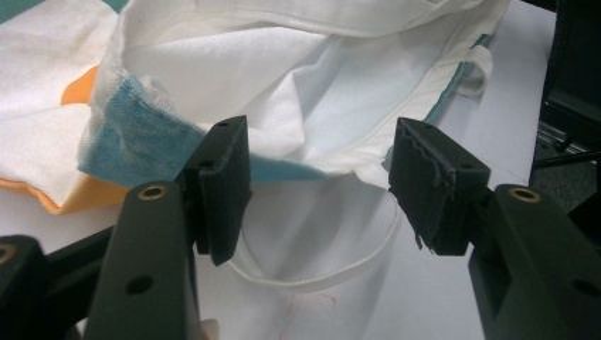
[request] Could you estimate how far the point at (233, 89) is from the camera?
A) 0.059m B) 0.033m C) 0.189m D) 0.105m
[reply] C
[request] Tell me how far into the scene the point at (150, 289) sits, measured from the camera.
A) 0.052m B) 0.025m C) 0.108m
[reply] A
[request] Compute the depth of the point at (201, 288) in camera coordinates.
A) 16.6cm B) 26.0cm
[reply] A
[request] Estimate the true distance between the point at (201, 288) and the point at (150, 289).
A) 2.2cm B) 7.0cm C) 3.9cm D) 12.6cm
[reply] D
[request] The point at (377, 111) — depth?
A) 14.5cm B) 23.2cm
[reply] B
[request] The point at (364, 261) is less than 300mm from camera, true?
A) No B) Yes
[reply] B
